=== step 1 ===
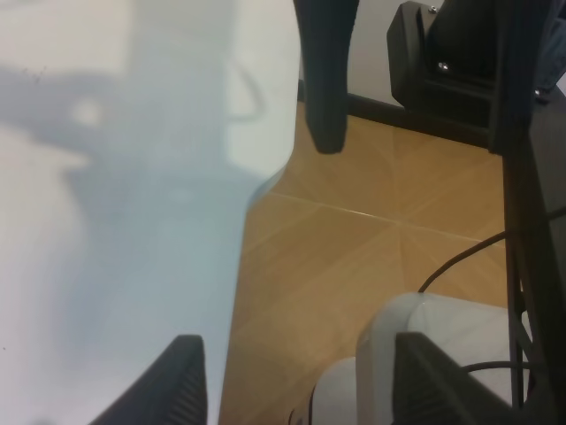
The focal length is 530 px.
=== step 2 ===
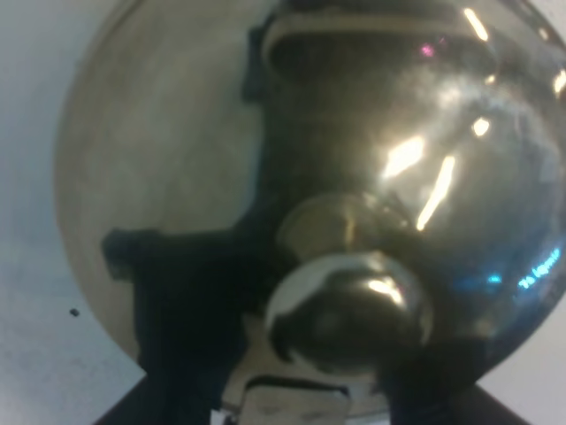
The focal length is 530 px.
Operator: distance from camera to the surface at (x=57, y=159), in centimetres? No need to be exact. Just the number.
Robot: 17
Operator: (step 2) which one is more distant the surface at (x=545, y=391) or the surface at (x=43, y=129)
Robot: surface at (x=545, y=391)
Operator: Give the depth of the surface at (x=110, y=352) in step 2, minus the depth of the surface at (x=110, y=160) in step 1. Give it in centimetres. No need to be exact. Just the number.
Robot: -10
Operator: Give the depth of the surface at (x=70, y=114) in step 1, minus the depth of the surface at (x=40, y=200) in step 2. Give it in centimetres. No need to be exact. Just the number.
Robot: 14
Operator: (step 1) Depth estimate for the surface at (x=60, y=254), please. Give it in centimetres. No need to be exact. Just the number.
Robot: 27
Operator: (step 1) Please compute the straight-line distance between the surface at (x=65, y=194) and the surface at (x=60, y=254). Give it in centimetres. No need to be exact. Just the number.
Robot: 4
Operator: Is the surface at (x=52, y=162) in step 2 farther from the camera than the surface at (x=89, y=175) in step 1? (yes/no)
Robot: no
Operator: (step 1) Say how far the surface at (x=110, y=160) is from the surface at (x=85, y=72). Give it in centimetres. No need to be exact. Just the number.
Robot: 7
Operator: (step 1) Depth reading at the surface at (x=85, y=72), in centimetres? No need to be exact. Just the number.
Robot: 34
